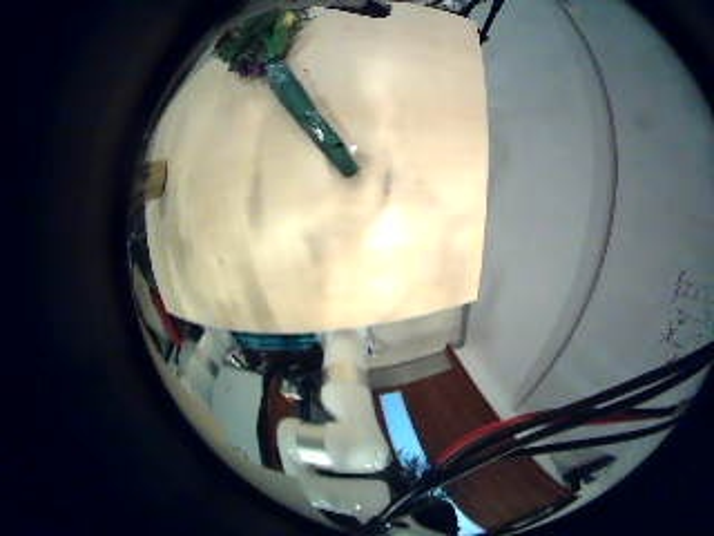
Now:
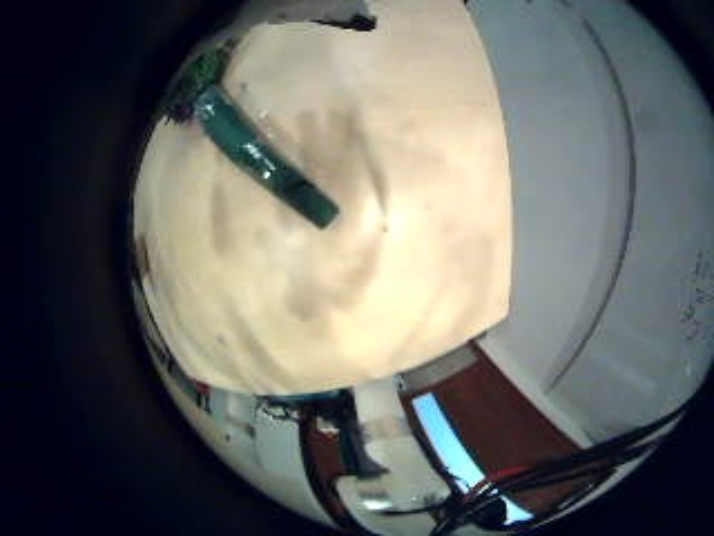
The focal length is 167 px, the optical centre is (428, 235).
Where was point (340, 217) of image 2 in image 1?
[354, 179]
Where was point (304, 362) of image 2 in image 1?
[290, 298]
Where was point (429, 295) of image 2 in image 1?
[407, 257]
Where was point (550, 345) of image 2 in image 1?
[522, 358]
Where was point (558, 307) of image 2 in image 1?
[534, 319]
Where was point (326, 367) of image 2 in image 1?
[308, 307]
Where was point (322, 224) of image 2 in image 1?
[342, 177]
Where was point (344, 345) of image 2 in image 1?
[330, 285]
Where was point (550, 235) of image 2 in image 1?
[532, 248]
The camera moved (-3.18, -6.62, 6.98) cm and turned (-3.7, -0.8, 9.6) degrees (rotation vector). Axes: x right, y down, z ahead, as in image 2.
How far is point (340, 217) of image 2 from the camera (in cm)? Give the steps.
In image 1: (354, 179)
Lens distortion: too large to triangulate
Estimated depth ≈ 17.7 cm
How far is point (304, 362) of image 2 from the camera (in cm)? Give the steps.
In image 1: (290, 298)
Lens distortion: too large to triangulate
Estimated depth ≈ 19.1 cm
